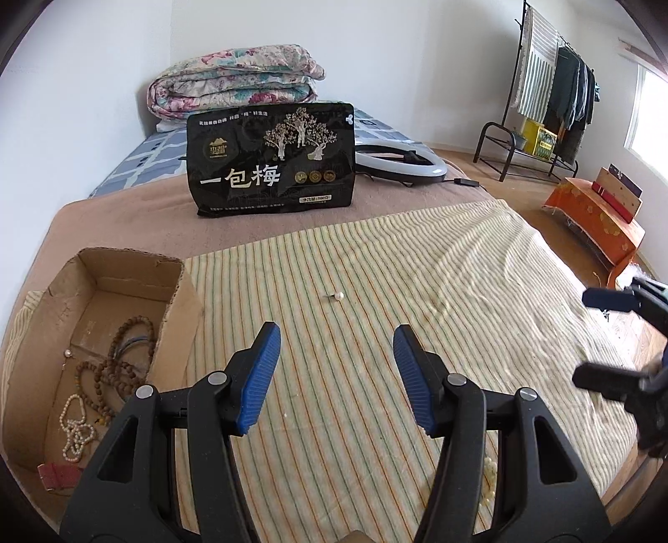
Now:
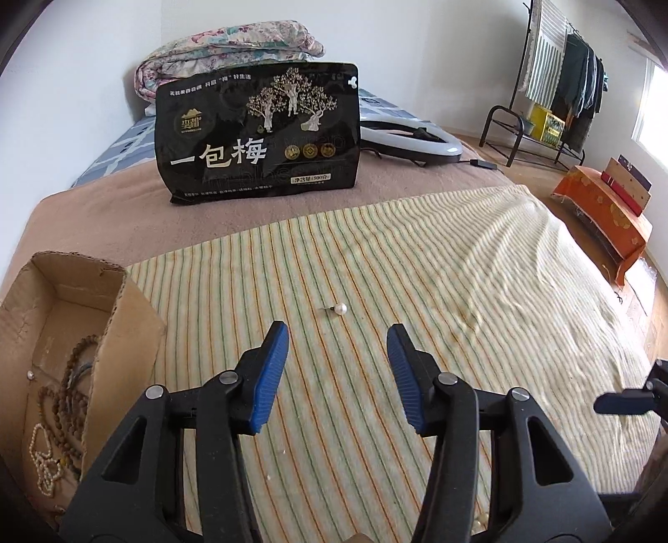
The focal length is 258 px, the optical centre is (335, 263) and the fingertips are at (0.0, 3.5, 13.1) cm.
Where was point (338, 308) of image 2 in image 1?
[337, 296]
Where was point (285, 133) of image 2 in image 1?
[295, 162]
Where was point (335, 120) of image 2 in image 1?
[335, 151]
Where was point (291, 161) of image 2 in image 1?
[299, 185]
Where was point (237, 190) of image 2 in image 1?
[255, 207]
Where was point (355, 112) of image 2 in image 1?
[351, 144]
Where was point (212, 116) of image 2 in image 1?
[235, 145]
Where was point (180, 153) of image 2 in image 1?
[208, 175]
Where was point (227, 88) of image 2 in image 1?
[248, 122]
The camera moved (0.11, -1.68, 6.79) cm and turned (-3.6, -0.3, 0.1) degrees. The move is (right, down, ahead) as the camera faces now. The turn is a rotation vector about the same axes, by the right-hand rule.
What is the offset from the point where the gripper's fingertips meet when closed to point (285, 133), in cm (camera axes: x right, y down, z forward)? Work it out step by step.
Same point in image 1: (295, 162)
Lens distortion: too large to triangulate
Estimated depth ~ 25.2 cm
Right of the camera ~ -5.4 cm
Down from the camera ~ -14.1 cm
Offset = (right, down, depth) - fingertips = (-5.4, -14.1, 25.2) - (0.0, 3.5, 13.1) = (-5.4, -17.6, 12.1) cm
Between the fingers? no
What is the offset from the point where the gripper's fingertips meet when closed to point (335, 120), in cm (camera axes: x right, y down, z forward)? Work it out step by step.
Same point in image 1: (335, 151)
Lens distortion: too large to triangulate
Estimated depth ~ 25.3 cm
Right of the camera ~ 0.0 cm
Down from the camera ~ -15.7 cm
Offset = (right, down, depth) - fingertips = (0.0, -15.7, 25.3) - (0.0, 3.5, 13.1) = (0.0, -19.2, 12.2) cm
Between the fingers? no
